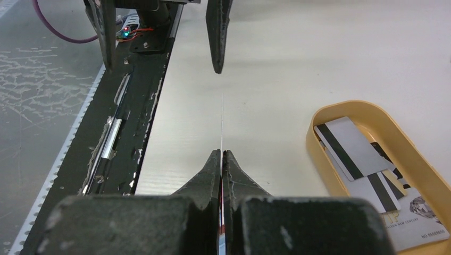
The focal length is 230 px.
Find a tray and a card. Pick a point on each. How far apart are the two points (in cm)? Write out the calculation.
Tray: pixel (373, 120), depth ≈ 30.4 cm
Card: pixel (360, 162), depth ≈ 28.0 cm
Gap in the image plane ≈ 6.1 cm
Depth gap = 30.4 - 28.0 = 2.4 cm
Total distance = sqrt(gap in the image plane^2 + depth gap^2) = sqrt(6.1^2 + 2.4^2) = 6.6 cm
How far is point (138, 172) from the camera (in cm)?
31.4
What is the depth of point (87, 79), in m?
0.42
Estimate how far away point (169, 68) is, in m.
0.42
